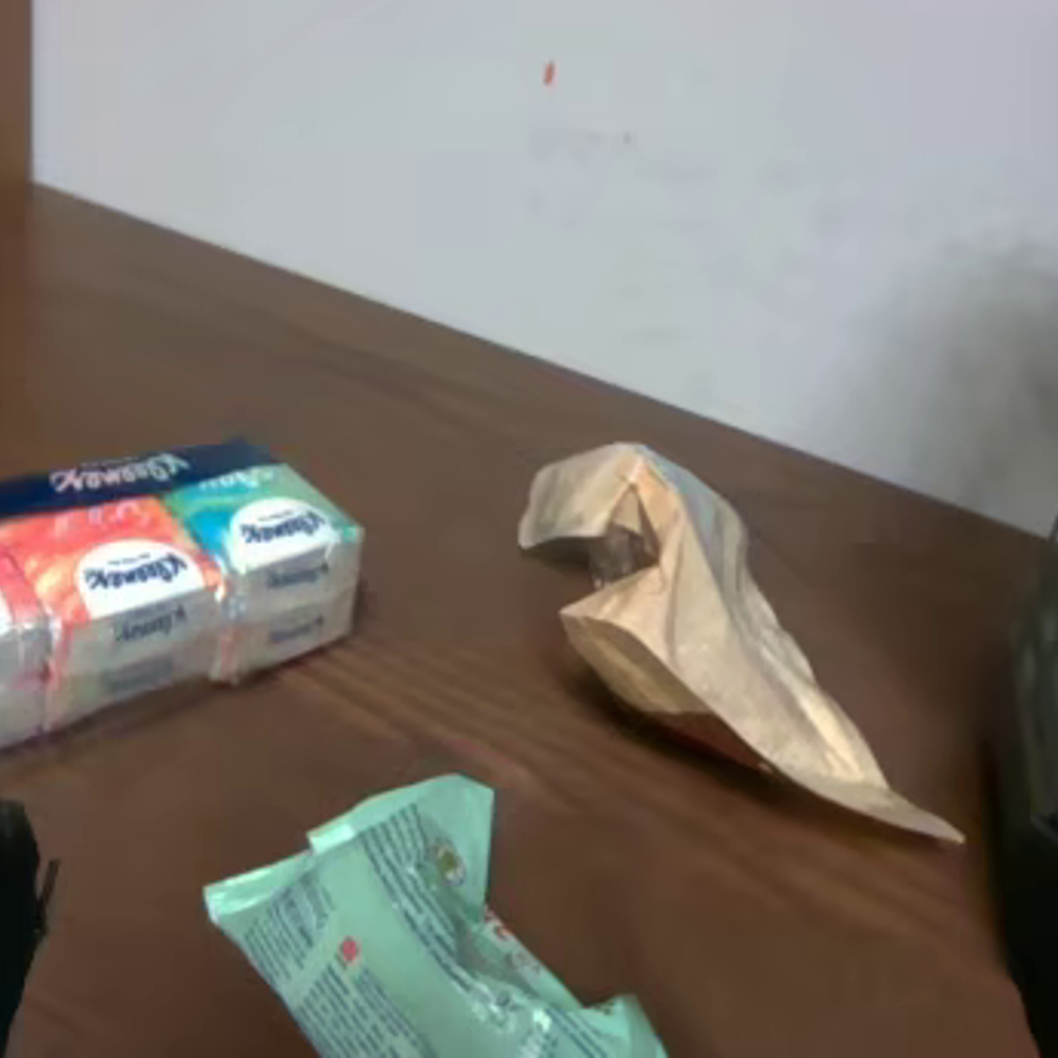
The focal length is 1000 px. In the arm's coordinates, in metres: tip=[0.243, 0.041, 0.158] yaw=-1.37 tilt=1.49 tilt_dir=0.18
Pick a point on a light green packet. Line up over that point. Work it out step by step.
Light green packet: pixel (363, 924)
Where the gripper would land: below the image
Gap right in the image ≈ -0.006 m
Gap up in the image ≈ 0.087 m
Image right, in the arm's axes = (cos(yaw), sin(yaw)) = (cos(-1.37), sin(-1.37)) = (0.199, -0.980)
Image up, in the arm's axes = (-sin(yaw), cos(yaw)) = (0.980, 0.199)
Move = gap right × image right + gap up × image up = -0.006 × (0.199, -0.980) + 0.087 × (0.980, 0.199) = (0.084, 0.023) m
Target = tip + move = (0.243, 0.041) + (0.084, 0.023) = (0.327, 0.064) m
Length of the move = √(0.084² + 0.023²) = 0.087 m
Lined up before the move (within 0.02 m)? 0.087 ≥ 0.02, so no
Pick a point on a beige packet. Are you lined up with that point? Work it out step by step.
Beige packet: pixel (682, 639)
Where the gripper would land: below the image
Gap right in the image ≈ 0.086 m
Gap up in the image ≈ 0.207 m
Image right, in the arm's axes = (cos(yaw), sin(yaw)) = (cos(-1.37), sin(-1.37)) = (0.199, -0.980)
Image up, in the arm's axes = (-sin(yaw), cos(yaw)) = (0.980, 0.199)
Move = gap right × image right + gap up × image up = 0.086 × (0.199, -0.980) + 0.207 × (0.980, 0.199) = (0.220, -0.043) m
Target = tip + move = (0.243, 0.041) + (0.220, -0.043) = (0.463, -0.002) m
Length of the move = √(0.220² + (-0.043)²) = 0.224 m
Lined up (within 0.02 m)? 0.224 ≥ 0.02, so no
